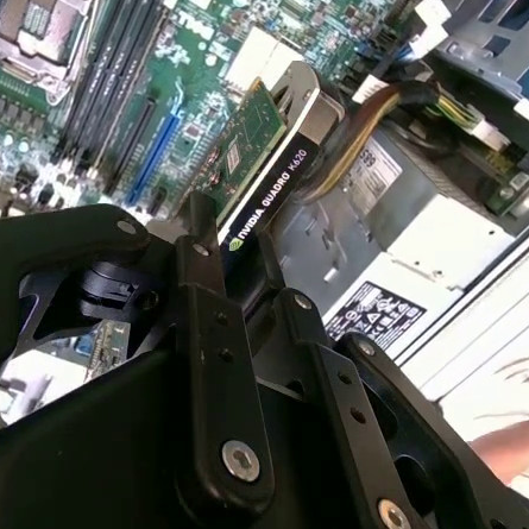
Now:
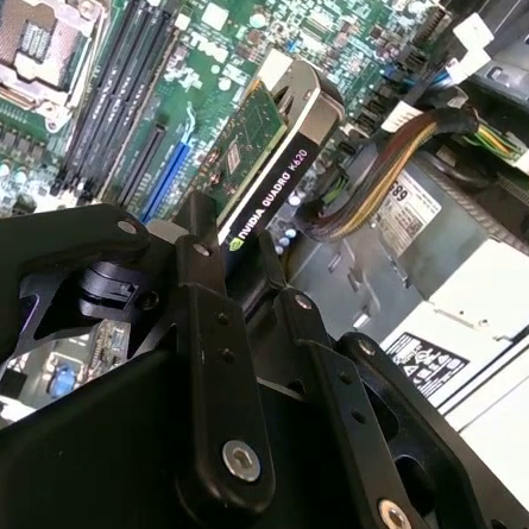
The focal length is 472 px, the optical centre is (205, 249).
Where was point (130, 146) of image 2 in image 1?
[124, 119]
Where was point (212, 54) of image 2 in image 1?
[198, 31]
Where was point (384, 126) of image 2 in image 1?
[355, 98]
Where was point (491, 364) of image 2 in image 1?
[445, 313]
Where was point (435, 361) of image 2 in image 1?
[395, 310]
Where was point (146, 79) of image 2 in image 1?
[138, 54]
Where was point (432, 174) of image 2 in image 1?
[397, 141]
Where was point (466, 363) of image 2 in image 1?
[423, 311]
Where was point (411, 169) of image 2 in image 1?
[379, 137]
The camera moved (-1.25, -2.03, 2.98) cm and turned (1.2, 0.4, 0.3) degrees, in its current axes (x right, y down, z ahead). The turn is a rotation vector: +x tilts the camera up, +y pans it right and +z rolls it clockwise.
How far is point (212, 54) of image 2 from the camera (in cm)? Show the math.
Match in image 1: (198, 31)
Lens distortion: small
Without the rotation = (198, 31) rotated by (-1.2, -0.4, -0.3) degrees = (194, 43)
Parallax in x = 194 - 212 = -18 px
Pixels from centre = 194 - 205 = -11 px
Depth = (focal length * move right - pixels from centre * move ahead) / parallax = (472 * (-1.25) - (-11) * 2.98) / (-18) = (-590 - (-32.78)) / (-18) = -557.22 / (-18) = 31.0 cm
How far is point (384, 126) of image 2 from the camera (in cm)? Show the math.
Match in image 1: (355, 98)
Lens distortion: small
Without the rotation = (355, 98) rotated by (-1.2, -0.4, -0.3) degrees = (350, 108)
Parallax in x = 350 - 384 = -34 px
Pixels from centre = 350 - 205 = 145 px
Depth = (focal length * move right - pixels from centre * move ahead) / parallax = (472 * (-1.25) - 145 * 2.98) / (-34) = (-590 - 432.1) / (-34) = -1022.1 / (-34) = 30.1 cm
